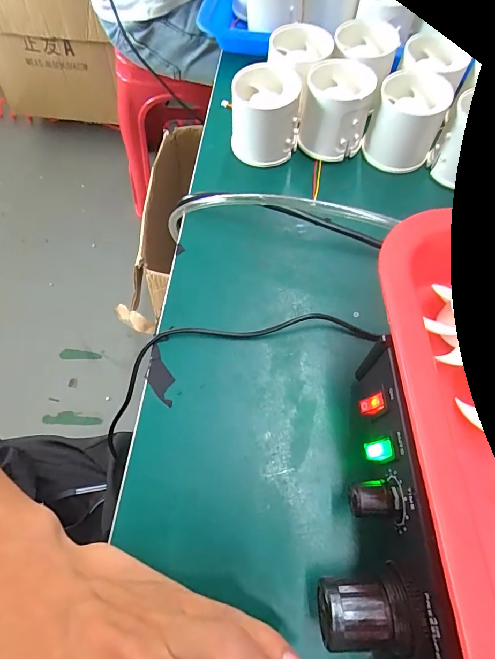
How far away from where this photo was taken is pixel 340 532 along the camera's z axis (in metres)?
0.209

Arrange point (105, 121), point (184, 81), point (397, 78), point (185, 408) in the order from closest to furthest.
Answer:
point (185, 408)
point (397, 78)
point (184, 81)
point (105, 121)

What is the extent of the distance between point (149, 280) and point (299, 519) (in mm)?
517

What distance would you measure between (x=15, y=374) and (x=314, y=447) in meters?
0.981

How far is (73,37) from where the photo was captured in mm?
1084

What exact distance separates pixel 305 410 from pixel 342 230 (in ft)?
0.430

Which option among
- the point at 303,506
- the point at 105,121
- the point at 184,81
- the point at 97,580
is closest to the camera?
the point at 97,580

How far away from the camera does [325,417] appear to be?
0.775 feet

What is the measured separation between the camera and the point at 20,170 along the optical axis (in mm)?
1378

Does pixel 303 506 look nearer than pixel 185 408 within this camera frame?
Yes

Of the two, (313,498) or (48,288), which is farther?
(48,288)

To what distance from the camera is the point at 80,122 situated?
136.9 centimetres

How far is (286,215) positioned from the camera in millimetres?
291

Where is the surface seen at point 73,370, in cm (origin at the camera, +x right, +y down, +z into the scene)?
(-45.5, 10.7, 101.8)

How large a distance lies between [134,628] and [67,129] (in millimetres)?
1652

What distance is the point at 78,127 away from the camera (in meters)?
1.414

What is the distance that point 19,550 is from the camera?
183mm

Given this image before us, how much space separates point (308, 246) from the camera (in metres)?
0.293

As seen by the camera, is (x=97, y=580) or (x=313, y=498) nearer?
(x=97, y=580)

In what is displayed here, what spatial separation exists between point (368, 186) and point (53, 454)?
39.4 cm

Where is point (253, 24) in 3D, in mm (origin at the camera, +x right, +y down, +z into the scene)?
(6, -309, 393)

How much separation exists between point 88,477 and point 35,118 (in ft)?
5.091

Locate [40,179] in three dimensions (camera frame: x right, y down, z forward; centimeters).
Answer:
(-72.2, -52.4, 135.6)
